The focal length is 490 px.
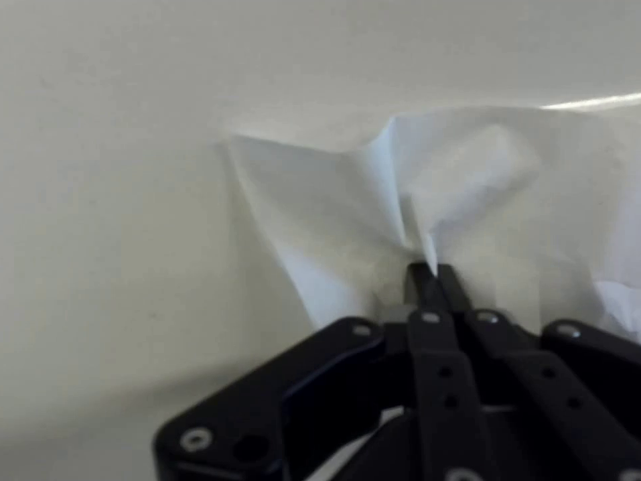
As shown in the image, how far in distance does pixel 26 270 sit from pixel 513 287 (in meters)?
0.157

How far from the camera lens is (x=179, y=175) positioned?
0.152 meters

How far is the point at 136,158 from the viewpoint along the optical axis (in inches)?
5.89

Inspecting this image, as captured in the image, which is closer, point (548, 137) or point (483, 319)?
point (483, 319)

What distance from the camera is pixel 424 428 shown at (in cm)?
7.9

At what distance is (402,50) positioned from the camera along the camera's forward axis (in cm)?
14.9

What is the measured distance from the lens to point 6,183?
0.148 metres

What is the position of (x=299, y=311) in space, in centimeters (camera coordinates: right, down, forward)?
(-0.7, 2.4, 16.8)

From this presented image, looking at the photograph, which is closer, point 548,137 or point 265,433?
point 265,433

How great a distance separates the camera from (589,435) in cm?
7.7

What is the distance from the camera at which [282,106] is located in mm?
150

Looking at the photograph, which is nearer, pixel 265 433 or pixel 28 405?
pixel 265 433

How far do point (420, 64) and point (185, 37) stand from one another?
7.0cm

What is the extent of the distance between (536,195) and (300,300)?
0.086m

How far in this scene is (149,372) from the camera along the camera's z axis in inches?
6.64

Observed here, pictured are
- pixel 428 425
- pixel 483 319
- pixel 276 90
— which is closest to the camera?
pixel 428 425

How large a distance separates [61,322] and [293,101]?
0.102 meters

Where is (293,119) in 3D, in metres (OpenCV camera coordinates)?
(-0.008, -0.037, 0.151)

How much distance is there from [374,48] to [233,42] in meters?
0.042

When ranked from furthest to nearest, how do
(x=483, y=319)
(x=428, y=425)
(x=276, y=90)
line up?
(x=276, y=90), (x=483, y=319), (x=428, y=425)

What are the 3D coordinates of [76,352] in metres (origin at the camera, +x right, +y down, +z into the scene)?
(-0.080, 0.037, 0.164)

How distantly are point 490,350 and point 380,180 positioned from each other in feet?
0.213

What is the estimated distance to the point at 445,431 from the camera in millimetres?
79
